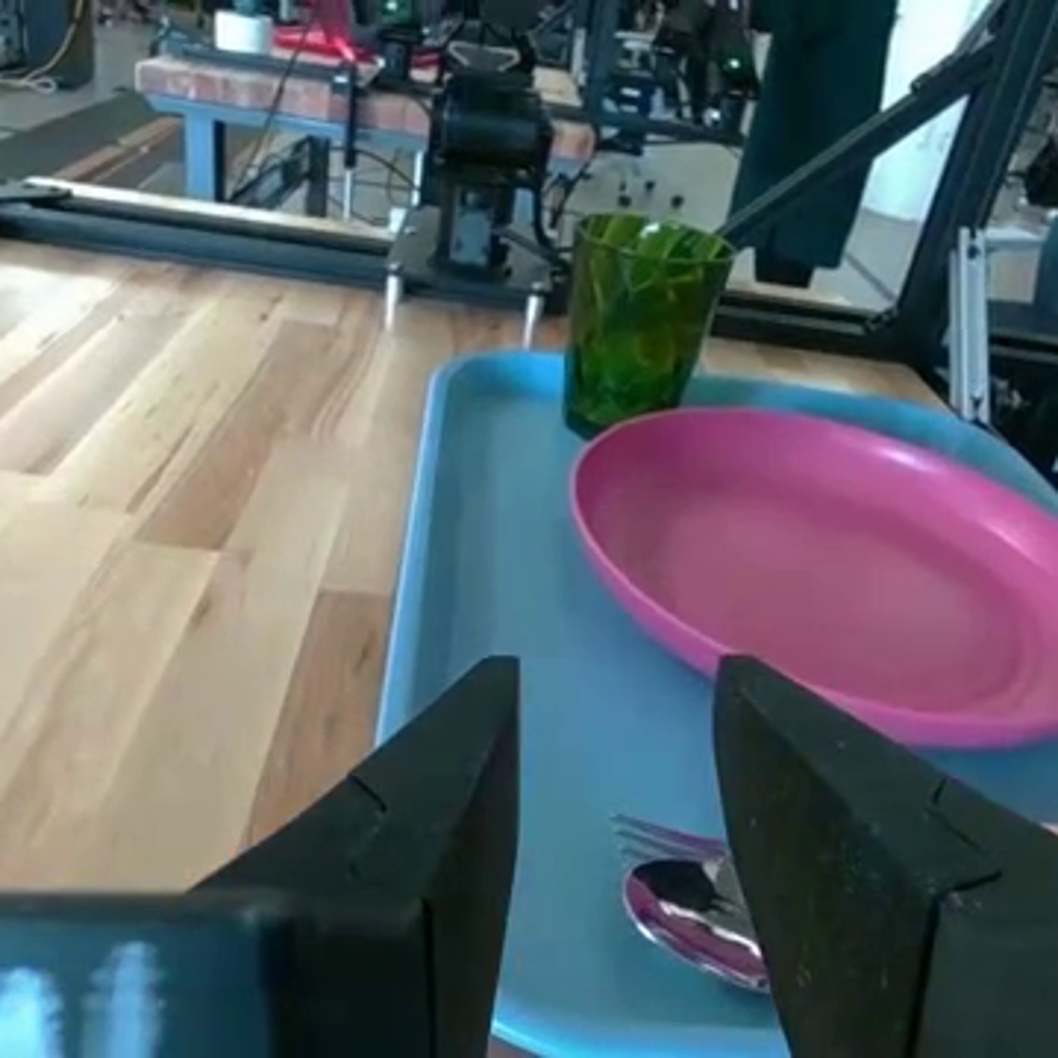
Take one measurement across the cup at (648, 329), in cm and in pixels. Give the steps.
Actual size: about 7.3 cm
Opposite edges: (572, 322), (704, 335)
Size in the image = sqrt((704 - 572)^2 + (335 - 322)^2) = 133 px
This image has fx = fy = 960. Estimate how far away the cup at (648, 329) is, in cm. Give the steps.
Distance from the camera = focal length * actual size / size in the image = 960 * 7.3 / 133 = 52.7 cm
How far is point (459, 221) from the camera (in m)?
0.71
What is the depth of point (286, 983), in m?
0.04
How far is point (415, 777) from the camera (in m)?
0.07
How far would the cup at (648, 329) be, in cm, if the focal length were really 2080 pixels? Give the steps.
Distance from the camera = focal length * actual size / size in the image = 2080 * 7.3 / 133 = 114.2 cm
